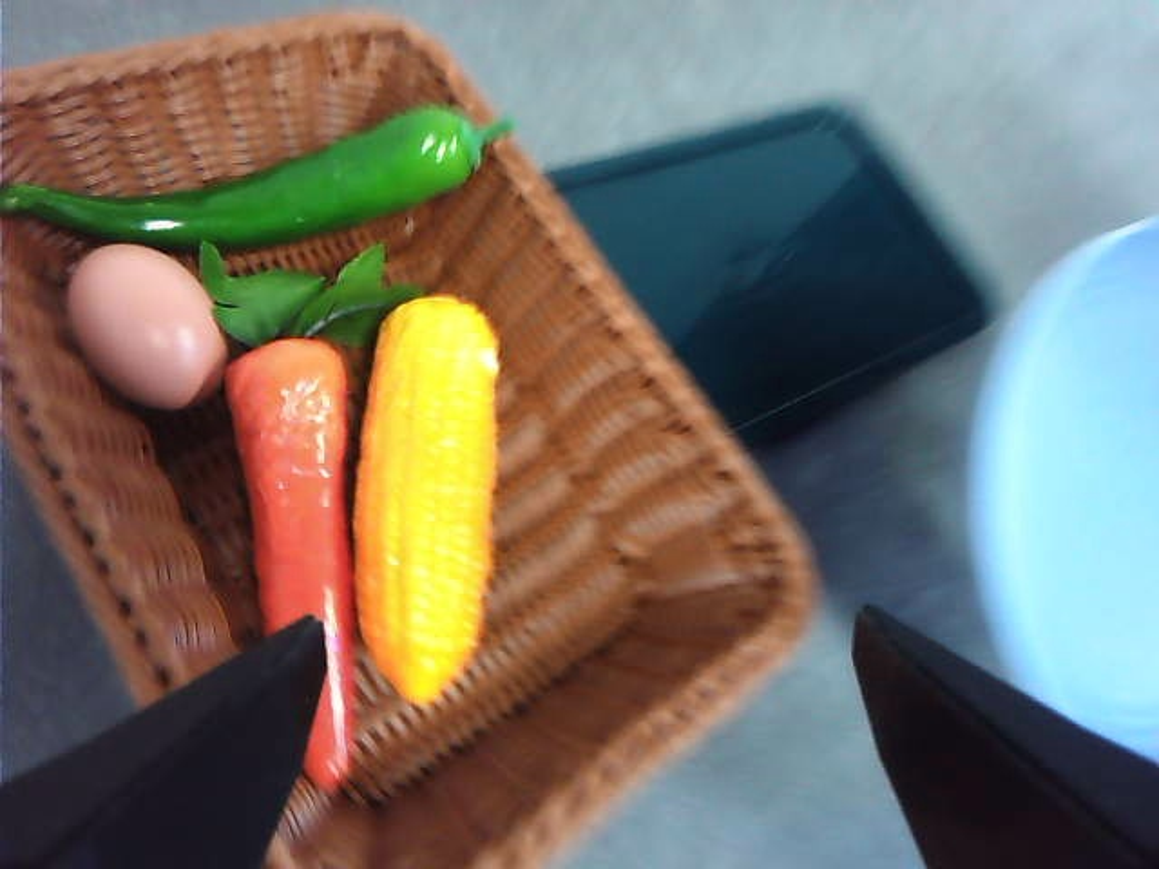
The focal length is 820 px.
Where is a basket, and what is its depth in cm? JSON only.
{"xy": [600, 487], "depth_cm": 32.5}
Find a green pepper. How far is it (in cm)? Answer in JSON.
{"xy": [297, 187], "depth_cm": 30.9}
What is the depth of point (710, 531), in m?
0.301
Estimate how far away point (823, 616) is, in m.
0.353
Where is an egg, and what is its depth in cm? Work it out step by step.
Position in the image: (143, 323)
Endpoints: (102, 247), (188, 402)
Size in pixels = √((188 - 102)² + (402 - 247)²) = 177 px
Real size ≈ 5.6 cm
Depth = focal length · real size / size in pixels = 820 · 5.6 / 177 = 25.9 cm
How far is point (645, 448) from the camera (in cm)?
31.0
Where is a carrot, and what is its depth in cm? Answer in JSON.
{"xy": [294, 515], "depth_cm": 26.1}
